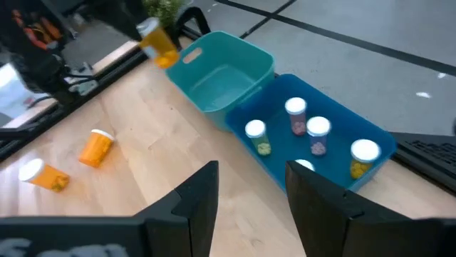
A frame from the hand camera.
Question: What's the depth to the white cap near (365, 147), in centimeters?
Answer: 24.7 centimeters.

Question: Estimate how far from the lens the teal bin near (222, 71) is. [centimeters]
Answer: 50.9 centimeters.

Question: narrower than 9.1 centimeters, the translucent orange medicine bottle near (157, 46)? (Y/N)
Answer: Y.

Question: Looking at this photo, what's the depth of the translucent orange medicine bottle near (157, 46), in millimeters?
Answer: 346 millimeters.

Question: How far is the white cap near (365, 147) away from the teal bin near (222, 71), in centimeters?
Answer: 34.2 centimeters.

